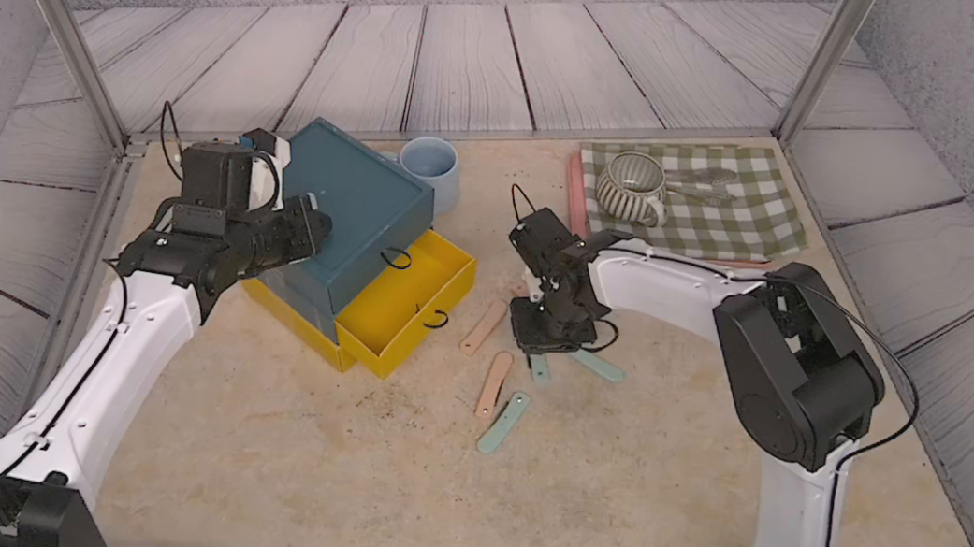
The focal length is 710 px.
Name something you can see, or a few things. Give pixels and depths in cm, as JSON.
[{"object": "yellow middle drawer", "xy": [402, 318], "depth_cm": 84.3}, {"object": "pink fruit knife", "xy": [499, 370], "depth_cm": 94.1}, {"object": "green checkered cloth", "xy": [725, 200], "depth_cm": 111.2}, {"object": "metal spoon", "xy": [718, 187], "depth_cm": 115.3}, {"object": "mint fruit knife", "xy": [521, 402], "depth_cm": 91.5}, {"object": "striped ceramic cup", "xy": [632, 185], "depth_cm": 114.4}]
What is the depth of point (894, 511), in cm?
82.9
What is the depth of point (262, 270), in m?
0.759
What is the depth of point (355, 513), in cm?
83.7
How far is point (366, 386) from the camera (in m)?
0.937
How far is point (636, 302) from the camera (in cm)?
66.0
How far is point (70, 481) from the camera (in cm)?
42.5
